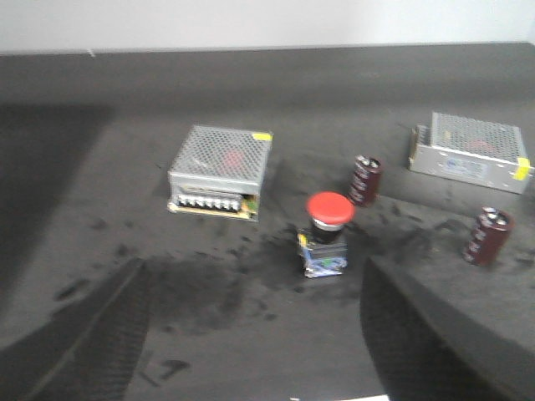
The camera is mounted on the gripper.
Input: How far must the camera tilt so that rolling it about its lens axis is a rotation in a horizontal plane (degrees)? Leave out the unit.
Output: 51
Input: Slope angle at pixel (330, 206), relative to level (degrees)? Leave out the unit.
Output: 7
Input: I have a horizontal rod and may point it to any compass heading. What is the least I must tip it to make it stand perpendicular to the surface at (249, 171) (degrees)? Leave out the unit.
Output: 88
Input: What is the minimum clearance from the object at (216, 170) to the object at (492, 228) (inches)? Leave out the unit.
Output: 8.1
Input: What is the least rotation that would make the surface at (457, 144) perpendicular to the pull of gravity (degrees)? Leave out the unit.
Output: 2
